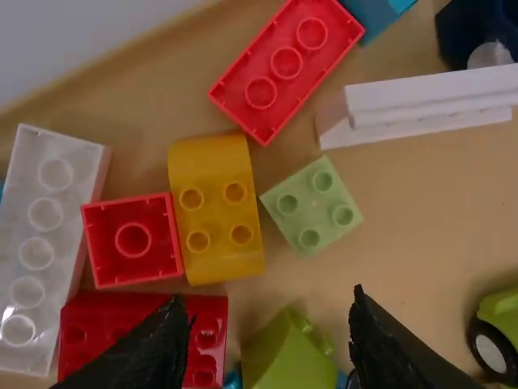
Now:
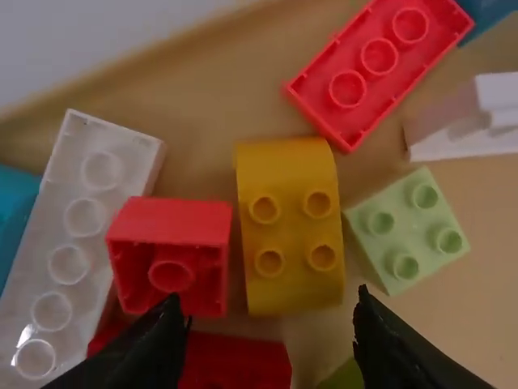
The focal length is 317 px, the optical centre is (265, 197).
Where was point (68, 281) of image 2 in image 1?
[37, 267]
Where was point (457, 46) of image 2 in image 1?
[359, 47]
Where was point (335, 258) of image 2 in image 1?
[251, 235]
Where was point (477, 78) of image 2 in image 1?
[345, 88]
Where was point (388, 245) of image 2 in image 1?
[295, 222]
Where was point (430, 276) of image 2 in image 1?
[343, 242]
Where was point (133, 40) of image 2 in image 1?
[73, 55]
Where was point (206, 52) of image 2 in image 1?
[139, 63]
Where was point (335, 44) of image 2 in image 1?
[247, 54]
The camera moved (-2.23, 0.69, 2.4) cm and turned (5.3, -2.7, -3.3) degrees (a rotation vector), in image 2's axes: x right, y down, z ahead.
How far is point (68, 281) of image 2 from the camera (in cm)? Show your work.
In image 1: (37, 267)
Lens distortion: small
With the camera's turn undone = (37, 267) rotated by (-5.3, 2.7, 3.3) degrees = (50, 283)
Parallax in x = 50 − 68 = -18 px
Pixels from centre = 50 − 265 = -215 px
Depth = (focal length × move right − pixels from centre × move ahead) / parallax = (317 × (-2.23) − (-215) × 2.4) / (-18) = (-706.91 − (-516)) / (-18) = -190.91 / (-18) = 10.6 cm
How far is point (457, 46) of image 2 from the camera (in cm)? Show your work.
In image 1: (359, 47)
Lens distortion: small
With the camera's turn undone = (359, 47) rotated by (-5.3, 2.7, 3.3) degrees = (379, 85)
Parallax in x = 379 − 457 = -78 px
Pixels from centre = 379 − 265 = 114 px
Depth = (focal length × move right − pixels from centre × move ahead) / parallax = (317 × (-2.23) − 114 × 2.4) / (-78) = (-706.91 − 273.6) / (-78) = -980.51 / (-78) = 12.6 cm
